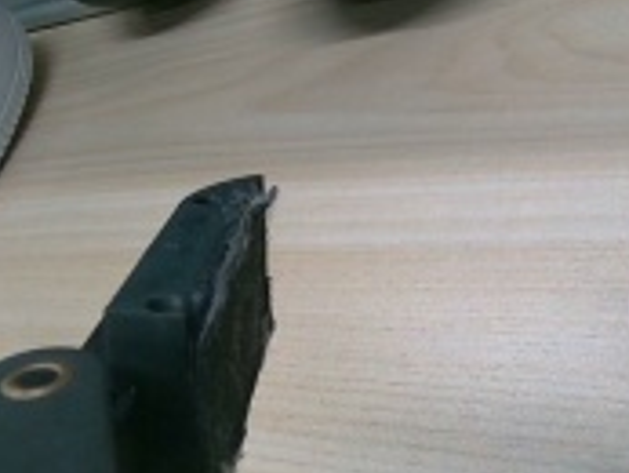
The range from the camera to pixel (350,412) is 15.1 cm.
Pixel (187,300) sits 7.3 cm from the camera.
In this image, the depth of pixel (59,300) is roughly 22.3 cm.
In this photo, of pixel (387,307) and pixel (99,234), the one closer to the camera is pixel (387,307).
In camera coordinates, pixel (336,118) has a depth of 21.3 cm.
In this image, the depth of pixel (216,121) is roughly 24.4 cm.
